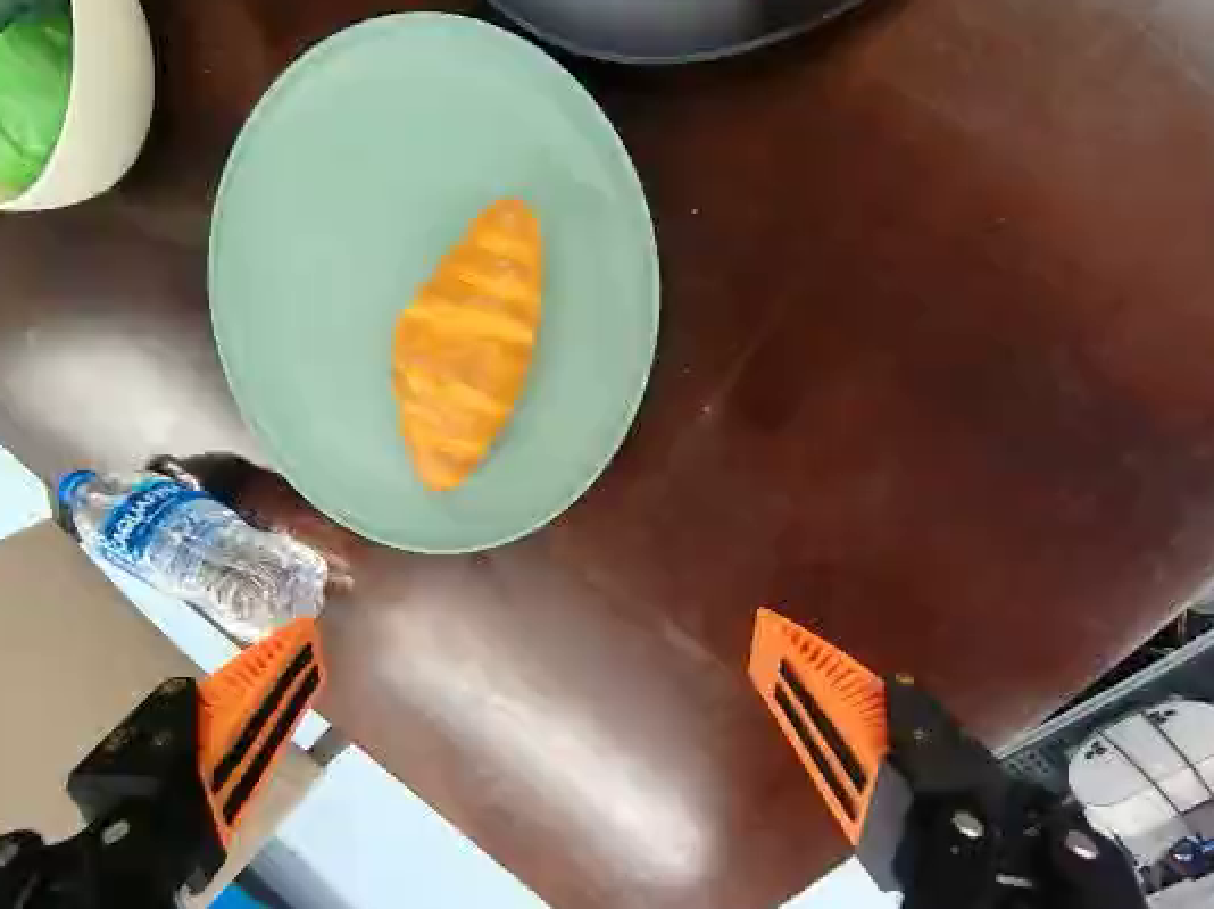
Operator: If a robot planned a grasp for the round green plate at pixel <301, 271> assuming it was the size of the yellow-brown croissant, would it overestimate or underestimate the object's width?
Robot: Underestimate
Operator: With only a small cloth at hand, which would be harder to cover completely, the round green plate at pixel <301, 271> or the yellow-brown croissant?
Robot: The round green plate
